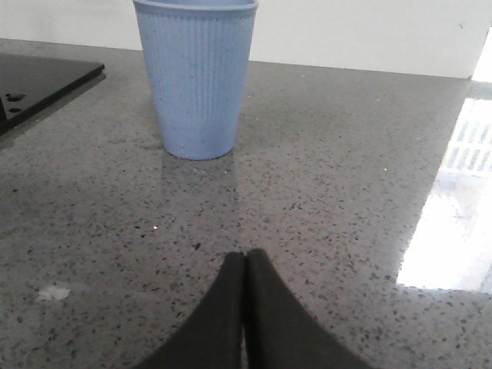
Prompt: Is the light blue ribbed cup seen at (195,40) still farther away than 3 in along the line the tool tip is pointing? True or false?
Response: true

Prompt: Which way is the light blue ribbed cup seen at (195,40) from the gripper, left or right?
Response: Looks like left.

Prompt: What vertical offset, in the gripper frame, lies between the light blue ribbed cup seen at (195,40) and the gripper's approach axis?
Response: Moving 2.7 in up aligns it.

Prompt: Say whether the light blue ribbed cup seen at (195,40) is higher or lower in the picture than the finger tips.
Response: The light blue ribbed cup seen at (195,40) is higher in the picture.

